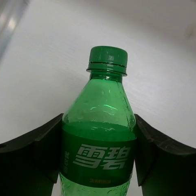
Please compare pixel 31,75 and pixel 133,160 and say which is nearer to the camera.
pixel 133,160
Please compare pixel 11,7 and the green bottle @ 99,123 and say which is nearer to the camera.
the green bottle @ 99,123
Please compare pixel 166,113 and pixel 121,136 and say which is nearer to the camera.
pixel 121,136
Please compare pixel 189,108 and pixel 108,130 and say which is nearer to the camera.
pixel 108,130
